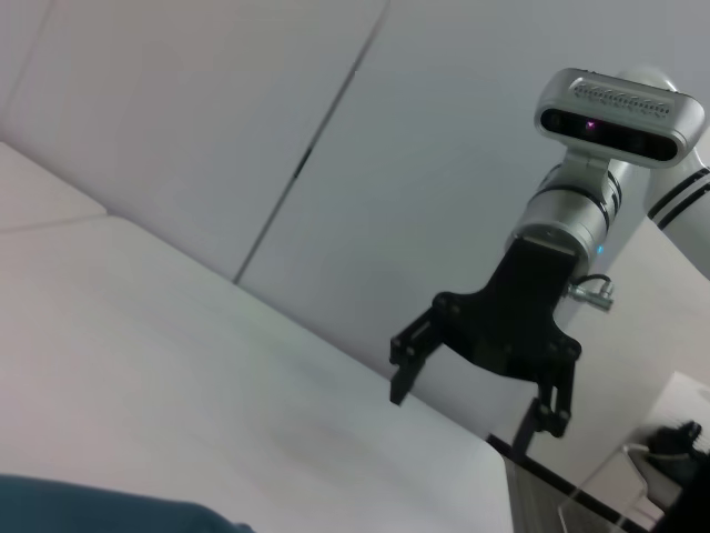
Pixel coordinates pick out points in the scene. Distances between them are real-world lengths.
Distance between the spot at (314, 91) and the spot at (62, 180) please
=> The distance is about 35.5 centimeters.
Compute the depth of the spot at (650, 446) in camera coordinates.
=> Somewhere near 249.7 centimeters.
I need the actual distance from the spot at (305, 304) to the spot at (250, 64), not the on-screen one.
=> Roughly 29.6 centimeters in a straight line.
